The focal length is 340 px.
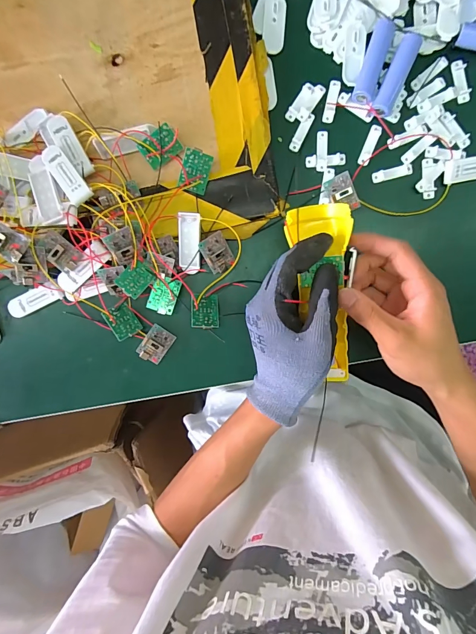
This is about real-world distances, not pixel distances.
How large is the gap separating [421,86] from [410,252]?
165 mm

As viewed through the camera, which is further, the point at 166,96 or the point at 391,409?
the point at 391,409

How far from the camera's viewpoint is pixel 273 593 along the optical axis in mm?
230

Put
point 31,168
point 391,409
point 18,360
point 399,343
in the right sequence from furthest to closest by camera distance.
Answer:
1. point 391,409
2. point 18,360
3. point 31,168
4. point 399,343

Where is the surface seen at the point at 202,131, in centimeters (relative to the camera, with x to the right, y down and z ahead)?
(-3.3, -17.1, 31.8)

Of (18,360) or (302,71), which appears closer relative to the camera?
(302,71)

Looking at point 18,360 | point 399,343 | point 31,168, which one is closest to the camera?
point 399,343

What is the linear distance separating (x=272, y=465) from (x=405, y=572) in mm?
178

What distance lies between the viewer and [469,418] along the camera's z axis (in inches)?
11.35

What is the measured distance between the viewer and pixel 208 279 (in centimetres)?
34.5

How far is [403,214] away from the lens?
33.2 centimetres

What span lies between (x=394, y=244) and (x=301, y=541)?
0.247 m

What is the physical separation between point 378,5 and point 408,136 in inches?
4.42

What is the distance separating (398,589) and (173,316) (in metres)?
0.273

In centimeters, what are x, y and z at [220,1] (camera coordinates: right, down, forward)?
(-1.6, -27.9, 30.4)

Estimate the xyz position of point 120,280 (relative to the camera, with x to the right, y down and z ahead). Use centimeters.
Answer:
(-10.8, -3.4, 31.7)

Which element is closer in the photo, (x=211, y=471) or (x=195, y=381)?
(x=211, y=471)

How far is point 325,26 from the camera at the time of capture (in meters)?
0.308

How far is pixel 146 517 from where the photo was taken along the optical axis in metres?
0.347

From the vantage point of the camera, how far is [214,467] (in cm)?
32.3

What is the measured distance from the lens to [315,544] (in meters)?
0.263

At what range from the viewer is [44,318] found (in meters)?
0.359

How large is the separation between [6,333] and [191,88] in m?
0.308
